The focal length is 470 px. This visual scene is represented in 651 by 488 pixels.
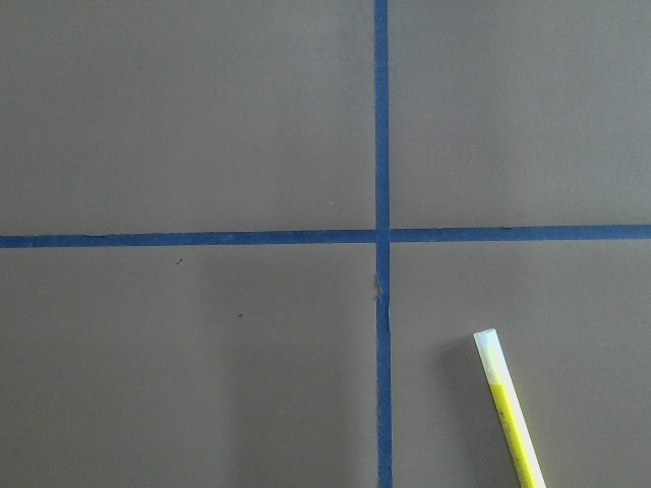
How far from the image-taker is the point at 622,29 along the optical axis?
0.339 meters

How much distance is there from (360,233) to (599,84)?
0.203 meters

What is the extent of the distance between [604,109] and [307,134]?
21.7 centimetres

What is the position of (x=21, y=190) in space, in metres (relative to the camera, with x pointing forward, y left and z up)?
(0.391, 0.254, 0.043)

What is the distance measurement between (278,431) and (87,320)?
177 mm

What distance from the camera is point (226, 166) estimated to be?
370 mm

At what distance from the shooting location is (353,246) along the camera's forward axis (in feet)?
1.166

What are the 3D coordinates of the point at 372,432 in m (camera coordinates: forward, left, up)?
(0.347, -0.034, -0.141)

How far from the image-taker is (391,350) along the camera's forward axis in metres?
0.348

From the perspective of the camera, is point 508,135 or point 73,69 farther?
point 73,69

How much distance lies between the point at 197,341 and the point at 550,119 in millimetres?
313

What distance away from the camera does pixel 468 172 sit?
1.140 ft

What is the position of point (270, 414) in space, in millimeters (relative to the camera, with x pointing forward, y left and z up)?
(357, 43, -131)

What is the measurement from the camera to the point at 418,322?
1.138 feet

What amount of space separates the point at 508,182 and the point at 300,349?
197mm

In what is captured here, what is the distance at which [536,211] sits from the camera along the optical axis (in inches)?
13.41

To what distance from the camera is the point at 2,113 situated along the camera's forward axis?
0.396 metres

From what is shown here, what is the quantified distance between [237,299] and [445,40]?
0.253 meters

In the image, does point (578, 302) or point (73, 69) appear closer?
point (578, 302)

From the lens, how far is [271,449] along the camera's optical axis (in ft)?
1.168

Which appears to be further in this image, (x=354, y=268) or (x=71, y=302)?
(x=71, y=302)
